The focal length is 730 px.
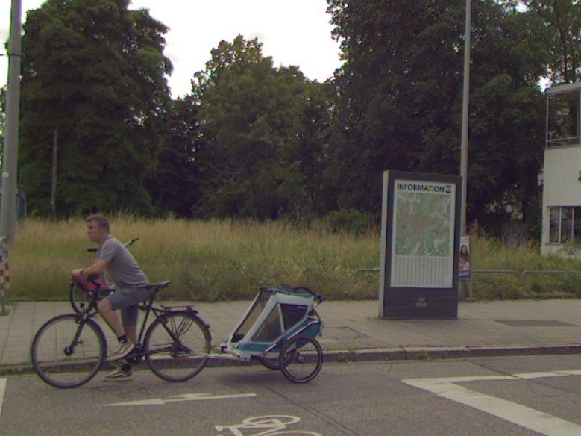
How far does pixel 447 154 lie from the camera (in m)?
33.1

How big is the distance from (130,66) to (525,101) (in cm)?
3864

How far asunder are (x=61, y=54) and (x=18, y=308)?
155 ft

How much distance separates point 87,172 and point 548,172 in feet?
123

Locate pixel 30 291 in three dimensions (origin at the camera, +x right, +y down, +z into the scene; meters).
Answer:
(-4.44, 1.20, 12.71)

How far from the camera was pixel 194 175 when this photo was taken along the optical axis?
70632 millimetres

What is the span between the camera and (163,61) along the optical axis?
5848 centimetres

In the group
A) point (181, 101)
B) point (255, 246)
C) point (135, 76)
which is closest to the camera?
point (255, 246)

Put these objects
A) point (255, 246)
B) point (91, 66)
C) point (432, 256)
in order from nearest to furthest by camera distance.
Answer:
point (432, 256)
point (255, 246)
point (91, 66)

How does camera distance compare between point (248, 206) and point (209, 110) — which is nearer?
point (209, 110)

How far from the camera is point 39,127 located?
55.9 meters

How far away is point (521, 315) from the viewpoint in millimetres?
12203

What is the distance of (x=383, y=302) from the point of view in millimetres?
12027

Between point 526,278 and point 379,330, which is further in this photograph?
point 526,278

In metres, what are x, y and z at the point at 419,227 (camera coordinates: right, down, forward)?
(2.18, 0.14, 12.26)

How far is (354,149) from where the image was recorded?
40.6m

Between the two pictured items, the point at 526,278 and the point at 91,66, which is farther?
the point at 91,66

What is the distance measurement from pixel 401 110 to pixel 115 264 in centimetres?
2882

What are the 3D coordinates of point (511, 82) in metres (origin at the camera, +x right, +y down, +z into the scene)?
(10.06, -5.90, 33.02)

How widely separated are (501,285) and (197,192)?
2044 inches

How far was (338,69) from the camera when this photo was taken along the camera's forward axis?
3811 cm

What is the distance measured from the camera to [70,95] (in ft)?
197

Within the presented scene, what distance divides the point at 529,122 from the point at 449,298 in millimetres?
23970
